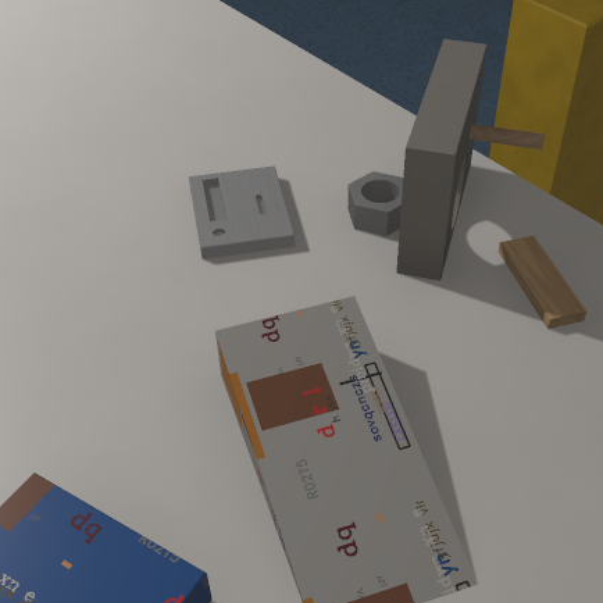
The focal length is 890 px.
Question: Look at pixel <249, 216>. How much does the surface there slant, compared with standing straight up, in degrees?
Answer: 90°

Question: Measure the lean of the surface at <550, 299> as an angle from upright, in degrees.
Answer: 90°

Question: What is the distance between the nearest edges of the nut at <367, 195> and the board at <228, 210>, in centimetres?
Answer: 4 cm

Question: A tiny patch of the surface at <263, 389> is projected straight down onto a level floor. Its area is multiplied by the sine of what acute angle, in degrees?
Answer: 77°

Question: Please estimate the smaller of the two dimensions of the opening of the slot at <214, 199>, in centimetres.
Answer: 1 cm

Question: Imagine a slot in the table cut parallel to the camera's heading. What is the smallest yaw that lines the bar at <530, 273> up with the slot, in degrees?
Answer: 14°

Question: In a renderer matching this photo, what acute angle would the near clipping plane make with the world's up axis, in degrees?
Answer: 44°

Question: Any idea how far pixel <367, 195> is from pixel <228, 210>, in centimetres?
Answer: 9 cm

